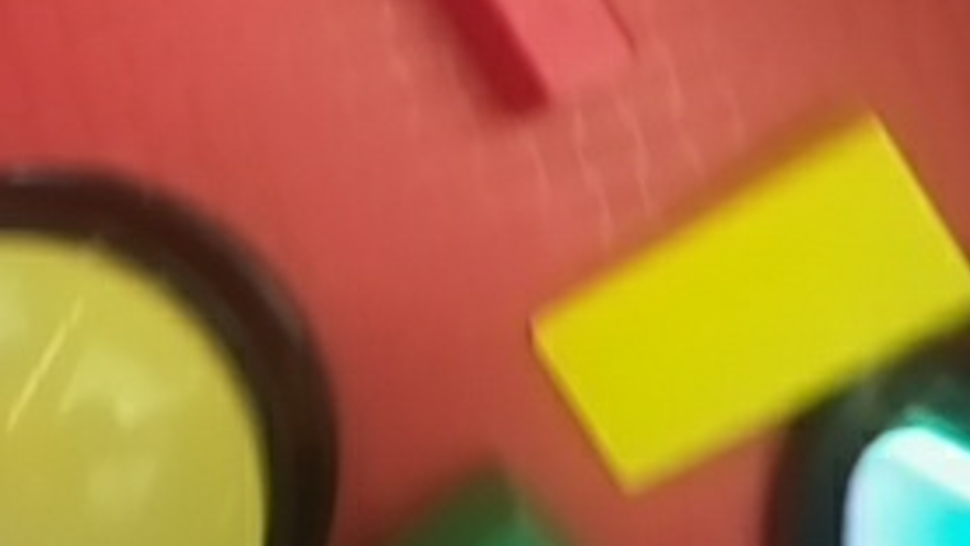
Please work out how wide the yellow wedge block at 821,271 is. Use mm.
31 mm
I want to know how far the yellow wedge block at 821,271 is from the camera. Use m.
0.166 m
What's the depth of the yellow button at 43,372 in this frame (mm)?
143 mm
